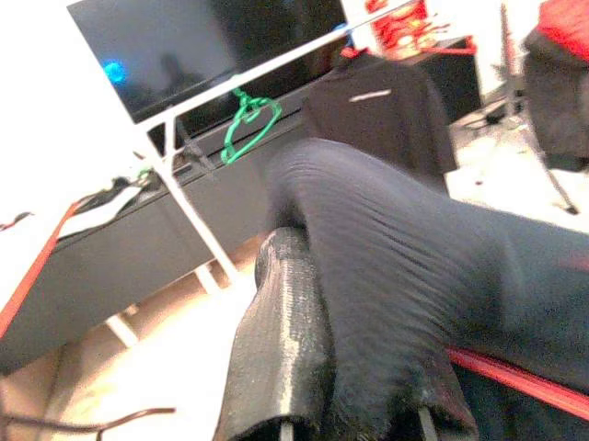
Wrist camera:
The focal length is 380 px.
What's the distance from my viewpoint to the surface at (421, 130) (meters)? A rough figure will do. 0.95 meters
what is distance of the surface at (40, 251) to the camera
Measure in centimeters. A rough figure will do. 78 centimeters
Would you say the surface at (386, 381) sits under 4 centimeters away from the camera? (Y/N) N
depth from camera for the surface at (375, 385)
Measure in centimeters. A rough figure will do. 7 centimeters
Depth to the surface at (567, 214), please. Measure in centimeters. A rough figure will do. 113 centimeters
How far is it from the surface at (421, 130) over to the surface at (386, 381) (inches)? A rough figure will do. 38 inches
